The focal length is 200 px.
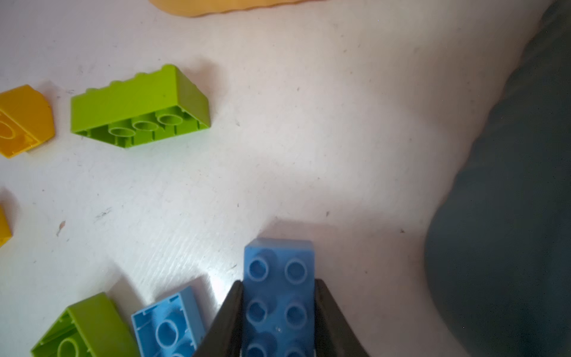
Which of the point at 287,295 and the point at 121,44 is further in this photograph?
the point at 121,44

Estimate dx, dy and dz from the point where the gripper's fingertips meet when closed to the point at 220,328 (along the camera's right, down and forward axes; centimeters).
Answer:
(-1.6, -0.4, -2.9)

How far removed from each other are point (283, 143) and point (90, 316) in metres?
0.137

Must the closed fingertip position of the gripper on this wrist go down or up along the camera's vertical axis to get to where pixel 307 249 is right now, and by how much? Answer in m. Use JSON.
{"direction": "up", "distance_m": 0.022}

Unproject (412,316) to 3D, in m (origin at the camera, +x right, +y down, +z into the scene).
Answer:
(0.065, 0.061, 0.093)

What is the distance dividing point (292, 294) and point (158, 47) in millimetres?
166

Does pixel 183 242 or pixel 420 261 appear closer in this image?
pixel 420 261

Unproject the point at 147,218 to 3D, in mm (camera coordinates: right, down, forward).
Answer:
(-80, 24, 126)

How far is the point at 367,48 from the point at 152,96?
0.115 meters

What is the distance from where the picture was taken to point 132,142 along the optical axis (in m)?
0.131

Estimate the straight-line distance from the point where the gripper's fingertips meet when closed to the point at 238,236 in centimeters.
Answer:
3.3

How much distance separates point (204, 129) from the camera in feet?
0.408

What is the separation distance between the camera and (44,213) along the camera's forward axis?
14.3cm

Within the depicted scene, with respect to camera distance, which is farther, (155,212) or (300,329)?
(155,212)

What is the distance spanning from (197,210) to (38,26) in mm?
207

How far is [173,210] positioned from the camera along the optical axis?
0.123m

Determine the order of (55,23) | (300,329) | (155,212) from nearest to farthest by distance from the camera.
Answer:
(300,329)
(155,212)
(55,23)

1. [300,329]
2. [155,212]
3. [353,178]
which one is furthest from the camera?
[155,212]

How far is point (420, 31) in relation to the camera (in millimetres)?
106

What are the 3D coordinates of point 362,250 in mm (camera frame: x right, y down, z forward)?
(45, 34, 101)

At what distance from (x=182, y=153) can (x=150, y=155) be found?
2.3 cm

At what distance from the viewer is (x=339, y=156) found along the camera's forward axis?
108 mm

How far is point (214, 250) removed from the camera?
0.116m

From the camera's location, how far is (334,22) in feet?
0.380

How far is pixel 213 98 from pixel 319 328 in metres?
0.126

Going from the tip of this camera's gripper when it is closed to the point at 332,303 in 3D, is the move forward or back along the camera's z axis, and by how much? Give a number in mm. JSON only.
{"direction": "back", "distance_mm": 18}

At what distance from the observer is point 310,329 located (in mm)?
81
